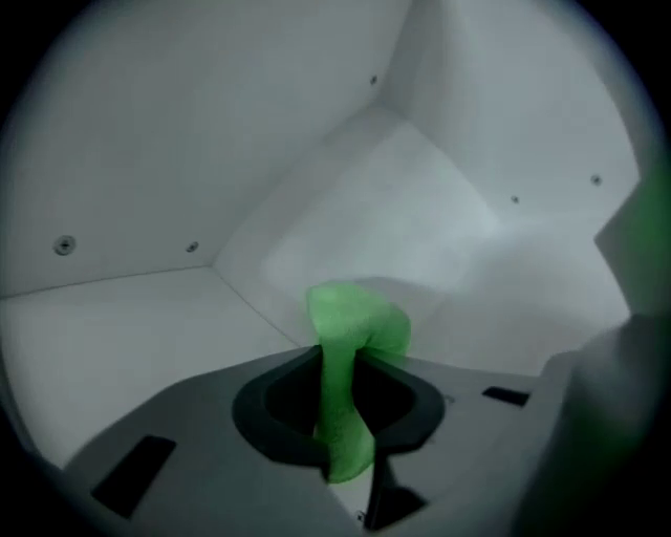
(1) Point to the green cloth.
Solution: (352, 329)
(2) Camera-to-surface at (230, 257) range, in millimeters?
Solution: That's 202 mm.
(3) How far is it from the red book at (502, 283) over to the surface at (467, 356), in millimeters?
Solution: No red book in view, so I can't say.
